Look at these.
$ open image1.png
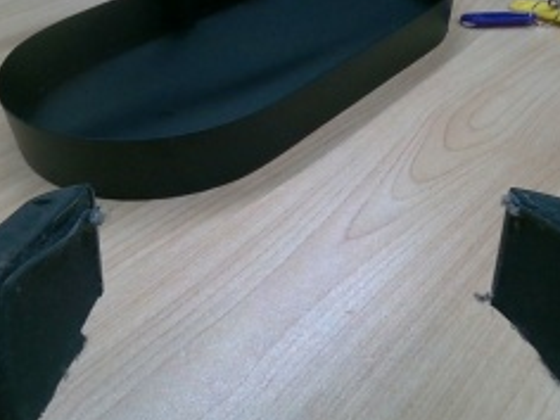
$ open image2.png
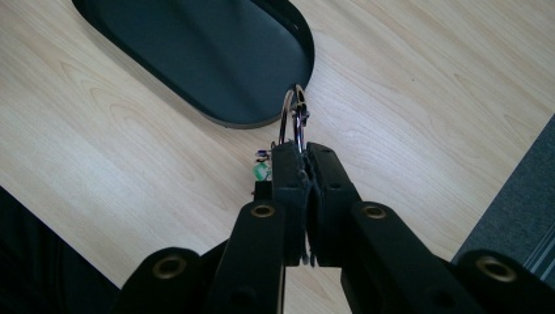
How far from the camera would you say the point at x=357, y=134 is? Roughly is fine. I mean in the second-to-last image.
Approx. 25cm
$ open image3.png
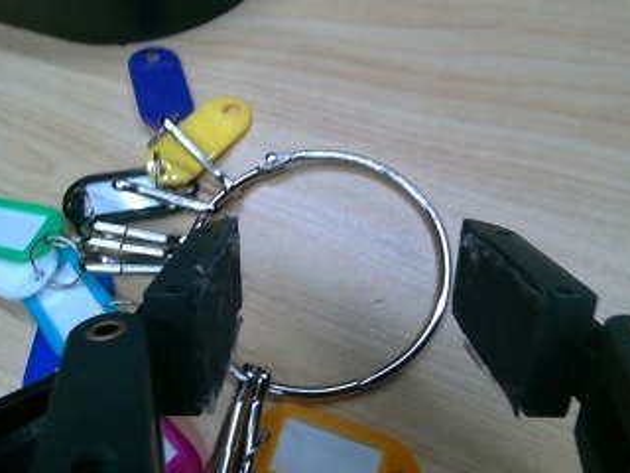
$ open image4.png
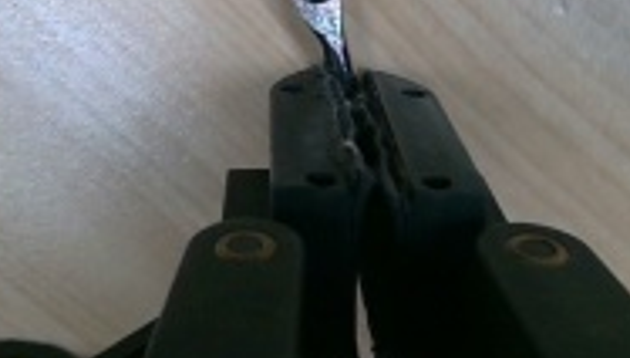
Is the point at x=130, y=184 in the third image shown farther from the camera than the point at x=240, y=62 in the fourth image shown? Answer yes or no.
Yes
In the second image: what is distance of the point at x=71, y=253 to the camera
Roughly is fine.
Approx. 37cm
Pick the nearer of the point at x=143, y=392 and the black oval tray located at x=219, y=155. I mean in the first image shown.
The point at x=143, y=392
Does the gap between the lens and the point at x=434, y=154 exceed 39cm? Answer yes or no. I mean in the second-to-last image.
No
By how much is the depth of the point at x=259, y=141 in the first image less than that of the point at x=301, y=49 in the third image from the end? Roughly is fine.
11cm
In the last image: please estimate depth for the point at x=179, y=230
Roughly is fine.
Approx. 11cm
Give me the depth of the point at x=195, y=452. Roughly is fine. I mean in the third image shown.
Approx. 12cm
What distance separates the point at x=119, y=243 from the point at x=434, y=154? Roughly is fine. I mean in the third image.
Approx. 12cm
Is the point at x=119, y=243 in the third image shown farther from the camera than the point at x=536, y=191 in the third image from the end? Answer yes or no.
No
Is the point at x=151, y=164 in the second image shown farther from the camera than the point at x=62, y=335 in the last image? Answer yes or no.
Yes
